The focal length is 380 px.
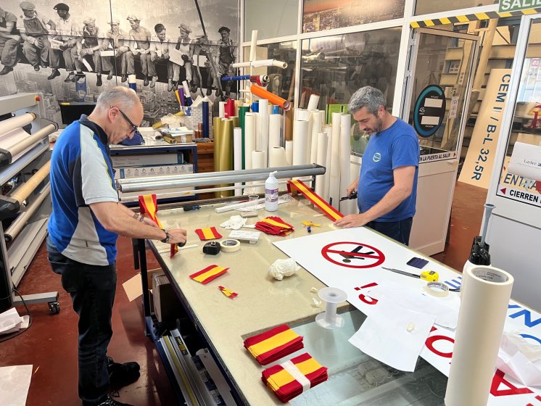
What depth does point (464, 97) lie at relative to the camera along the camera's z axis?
11.8 ft

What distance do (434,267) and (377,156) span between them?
2.67 ft

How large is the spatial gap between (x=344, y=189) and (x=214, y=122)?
5.75 feet

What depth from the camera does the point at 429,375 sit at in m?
1.04

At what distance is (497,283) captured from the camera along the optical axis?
0.75 m

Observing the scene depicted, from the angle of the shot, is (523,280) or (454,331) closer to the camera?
(454,331)

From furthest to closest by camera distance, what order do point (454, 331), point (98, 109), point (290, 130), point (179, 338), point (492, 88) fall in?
1. point (492, 88)
2. point (290, 130)
3. point (179, 338)
4. point (98, 109)
5. point (454, 331)

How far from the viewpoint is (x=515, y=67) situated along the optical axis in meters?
2.16

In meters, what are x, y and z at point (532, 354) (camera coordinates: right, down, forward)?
(0.70, 0.41, 1.02)

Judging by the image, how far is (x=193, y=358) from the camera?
1.98 m

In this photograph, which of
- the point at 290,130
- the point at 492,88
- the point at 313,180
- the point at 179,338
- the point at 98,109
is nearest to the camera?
the point at 98,109

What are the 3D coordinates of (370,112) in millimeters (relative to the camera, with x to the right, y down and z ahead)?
(557, -508, 2125)

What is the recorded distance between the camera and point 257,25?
5.30 m

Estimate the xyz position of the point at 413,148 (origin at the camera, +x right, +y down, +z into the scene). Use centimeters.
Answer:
(79, -30, 209)

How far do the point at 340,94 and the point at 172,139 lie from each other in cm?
203

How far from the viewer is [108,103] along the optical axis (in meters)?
1.59

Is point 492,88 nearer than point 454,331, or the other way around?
point 454,331

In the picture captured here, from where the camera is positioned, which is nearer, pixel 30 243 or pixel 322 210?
pixel 322 210

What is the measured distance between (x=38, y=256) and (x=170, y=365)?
7.79 ft

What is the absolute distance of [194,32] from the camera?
17.6 ft

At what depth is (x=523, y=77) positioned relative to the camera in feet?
7.05

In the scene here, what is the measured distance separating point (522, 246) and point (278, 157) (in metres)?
1.71

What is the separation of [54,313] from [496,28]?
676 cm
